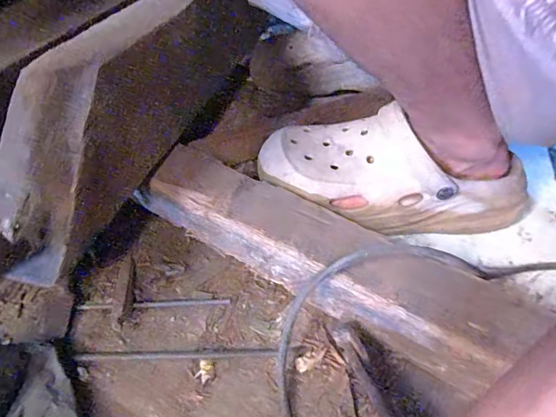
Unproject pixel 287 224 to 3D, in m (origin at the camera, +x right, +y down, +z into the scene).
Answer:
(0.007, 0.016, 0.389)

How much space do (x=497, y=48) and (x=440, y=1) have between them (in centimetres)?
5.5

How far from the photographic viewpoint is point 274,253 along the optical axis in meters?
0.370

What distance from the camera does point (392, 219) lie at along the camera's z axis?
439 millimetres

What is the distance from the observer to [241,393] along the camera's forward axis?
1.071ft

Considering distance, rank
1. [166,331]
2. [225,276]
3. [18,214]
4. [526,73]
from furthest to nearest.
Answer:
[225,276] → [166,331] → [18,214] → [526,73]

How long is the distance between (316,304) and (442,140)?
18.2 centimetres

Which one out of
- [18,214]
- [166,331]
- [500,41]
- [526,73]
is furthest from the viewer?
[166,331]

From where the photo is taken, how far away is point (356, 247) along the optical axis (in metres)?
0.372

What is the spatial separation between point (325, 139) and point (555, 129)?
19.5 centimetres

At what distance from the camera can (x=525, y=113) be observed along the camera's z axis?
33.3 centimetres

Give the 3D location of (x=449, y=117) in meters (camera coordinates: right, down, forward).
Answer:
(0.134, -0.072, 0.348)

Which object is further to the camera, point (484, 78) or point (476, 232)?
point (476, 232)

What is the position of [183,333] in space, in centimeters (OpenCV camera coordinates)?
(-8.4, 11.1, 35.9)

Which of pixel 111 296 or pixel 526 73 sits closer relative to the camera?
pixel 526 73

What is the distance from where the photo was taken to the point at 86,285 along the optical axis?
1.237 feet

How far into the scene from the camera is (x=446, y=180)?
41.6cm

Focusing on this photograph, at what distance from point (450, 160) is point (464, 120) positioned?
2.76 inches

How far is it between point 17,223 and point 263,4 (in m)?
0.369

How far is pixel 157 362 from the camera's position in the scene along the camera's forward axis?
339 mm

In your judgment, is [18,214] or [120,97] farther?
[120,97]

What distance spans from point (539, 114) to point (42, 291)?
439 mm

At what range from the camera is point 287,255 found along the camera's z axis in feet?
1.195
